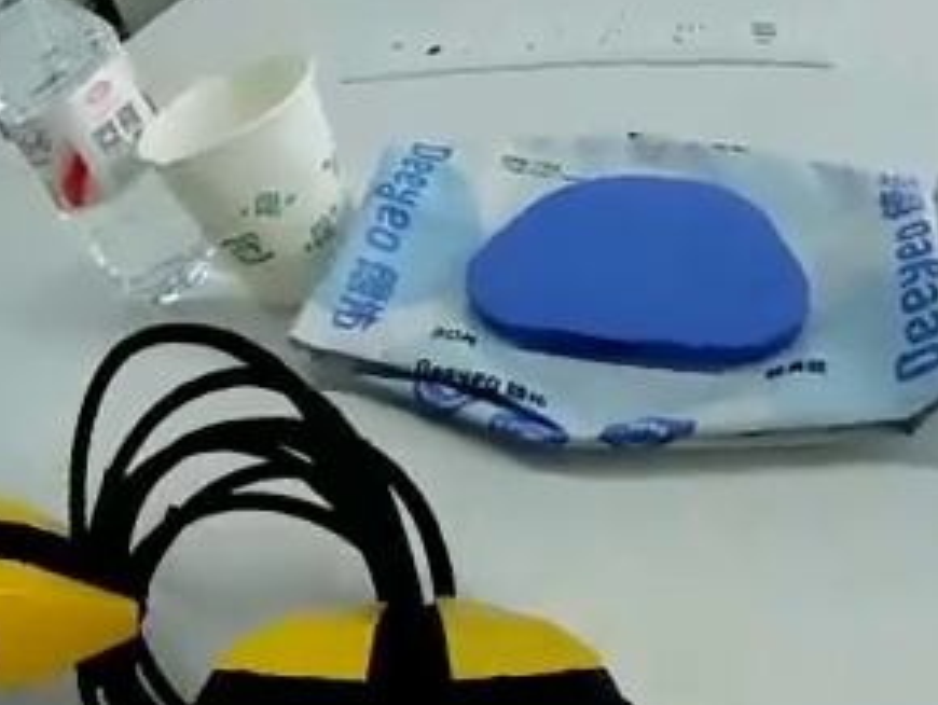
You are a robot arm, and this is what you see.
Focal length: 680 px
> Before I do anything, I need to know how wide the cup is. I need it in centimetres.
6.2 cm
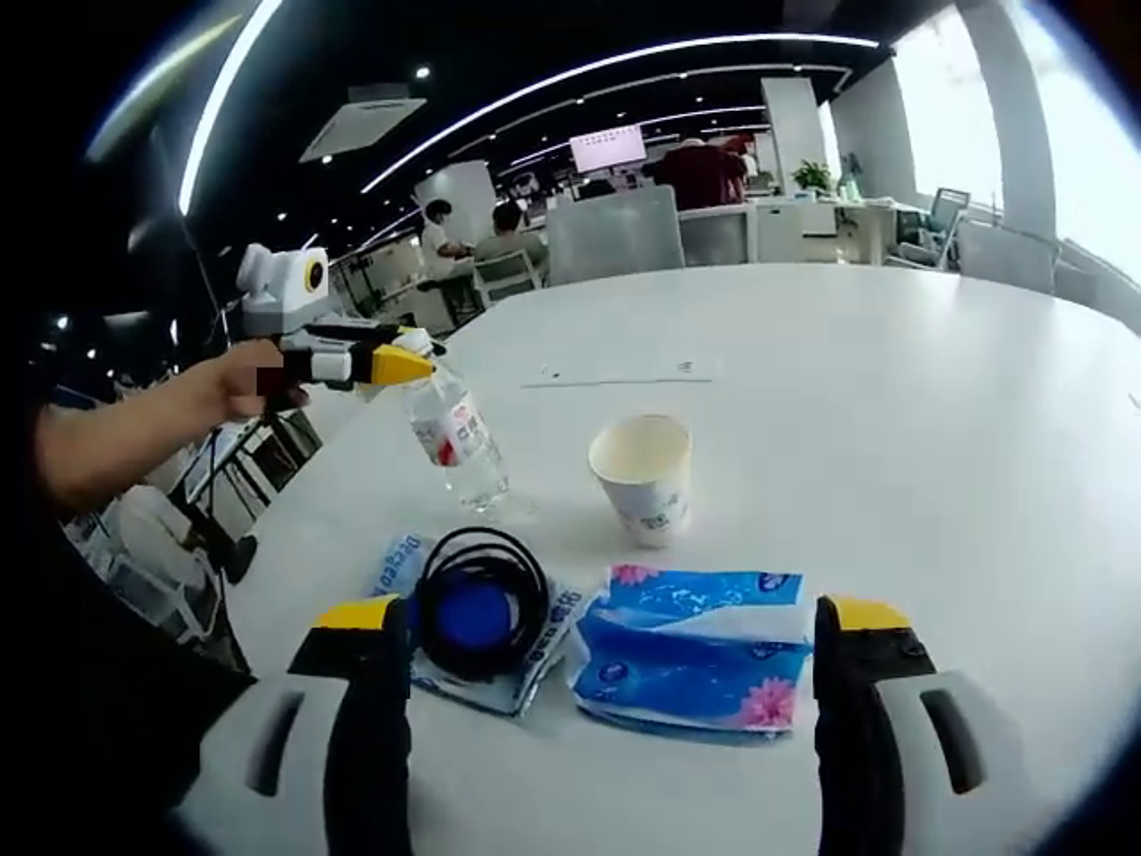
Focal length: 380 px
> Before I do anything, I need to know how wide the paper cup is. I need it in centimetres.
6.0 cm
